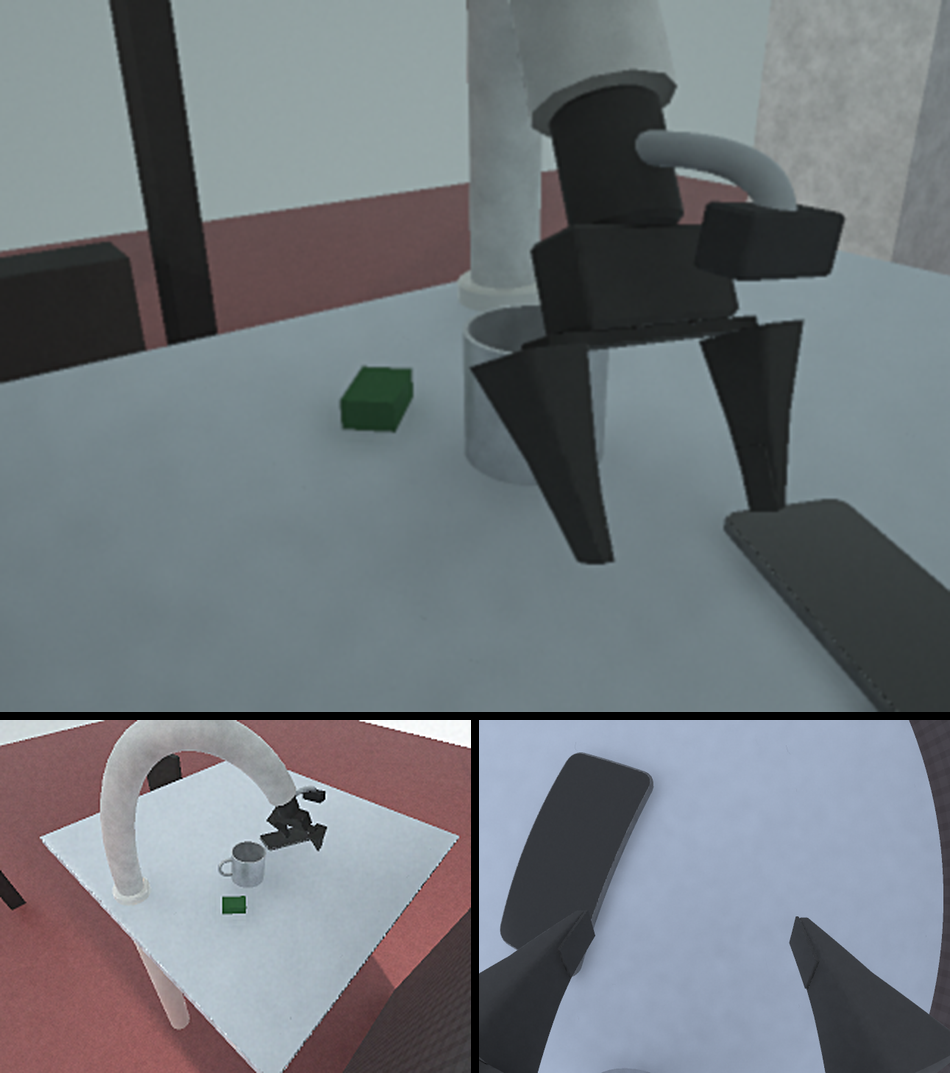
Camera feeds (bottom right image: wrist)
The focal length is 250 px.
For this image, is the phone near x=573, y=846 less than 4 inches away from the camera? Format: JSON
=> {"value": false}
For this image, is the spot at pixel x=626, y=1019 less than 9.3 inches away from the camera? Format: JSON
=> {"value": true}
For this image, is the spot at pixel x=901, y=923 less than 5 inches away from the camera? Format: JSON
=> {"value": false}
